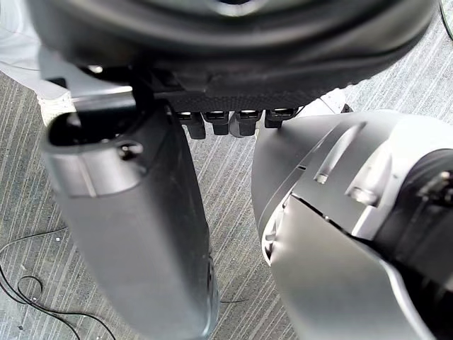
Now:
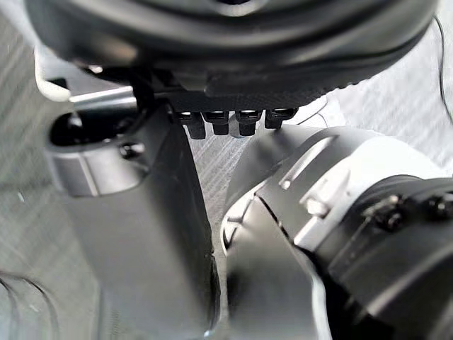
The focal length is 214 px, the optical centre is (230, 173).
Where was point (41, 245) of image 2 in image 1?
[85, 274]
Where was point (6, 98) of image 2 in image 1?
[20, 147]
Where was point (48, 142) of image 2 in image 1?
on the gripper
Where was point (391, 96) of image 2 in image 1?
hidden
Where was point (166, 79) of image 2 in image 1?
on the gripper
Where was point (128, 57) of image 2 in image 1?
on the gripper
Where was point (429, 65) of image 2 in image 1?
hidden
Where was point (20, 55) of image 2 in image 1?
[23, 105]
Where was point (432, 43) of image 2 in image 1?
out of view
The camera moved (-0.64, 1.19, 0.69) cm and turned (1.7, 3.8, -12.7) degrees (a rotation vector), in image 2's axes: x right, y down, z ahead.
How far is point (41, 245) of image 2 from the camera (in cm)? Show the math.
Match in image 1: (85, 274)
Lens distortion: small
Corrected for the turn = (85, 274) rotated by (-1.7, -3.8, 12.7) degrees = (40, 249)
Disparity in y = 249 − 245 = 4 px, too small to triangulate
Depth ≈ 63.0 cm
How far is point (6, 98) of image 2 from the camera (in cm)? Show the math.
Match in image 1: (20, 147)
Lens distortion: small
Corrected for the turn = (20, 147) rotated by (-1.7, -3.8, 12.7) degrees = (3, 102)
Disparity in y = 102 − 98 = 4 px, too small to triangulate
Depth ≈ 56.6 cm
